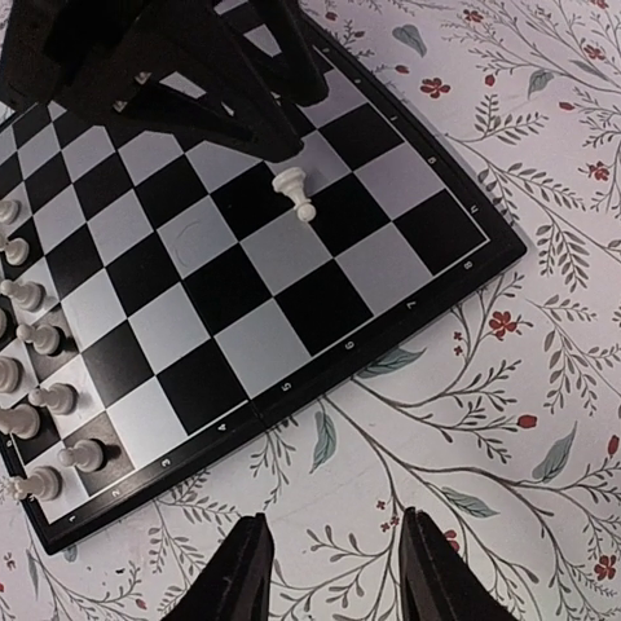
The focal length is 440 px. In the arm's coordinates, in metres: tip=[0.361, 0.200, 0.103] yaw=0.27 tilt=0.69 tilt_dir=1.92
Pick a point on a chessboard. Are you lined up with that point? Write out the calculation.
Chessboard: at (211, 311)
Where the gripper would land if lowered straight down: (346, 478)
Offset right in the image ≈ -0.057 m
Offset up in the image ≈ 0.075 m
Image right, in the arm's axes = (cos(yaw), sin(yaw)) = (cos(0.27), sin(0.27)) = (0.964, 0.267)
Image up, in the arm's axes = (-sin(yaw), cos(yaw)) = (-0.267, 0.964)
Move = offset right × image right + offset up × image up = -0.057 × (0.964, 0.267) + 0.075 × (-0.267, 0.964) = (-0.075, 0.057) m
Target = tip + move = (0.361, 0.200) + (-0.075, 0.057) = (0.286, 0.257) m
Distance to move = √((-0.075)² + 0.057²) = 0.094 m
Lined up (within 0.02 m)? 0.094 ≥ 0.02, so no
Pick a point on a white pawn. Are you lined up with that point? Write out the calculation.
White pawn: at (4, 210)
Where the gripper would land if lowered straight down: (346, 478)
Offset right in the image ≈ -0.197 m
Offset up in the image ≈ 0.140 m
Image right, in the arm's axes = (cos(yaw), sin(yaw)) = (cos(0.27), sin(0.27)) = (0.964, 0.267)
Image up, in the arm's axes = (-sin(yaw), cos(yaw)) = (-0.267, 0.964)
Move = offset right × image right + offset up × image up = -0.197 × (0.964, 0.267) + 0.140 × (-0.267, 0.964) = (-0.227, 0.082) m
Target = tip + move = (0.361, 0.200) + (-0.227, 0.082) = (0.134, 0.282) m
Distance to move = √((-0.227)² + 0.082²) = 0.241 m
Lined up (within 0.02 m)? 0.241 ≥ 0.02, so no
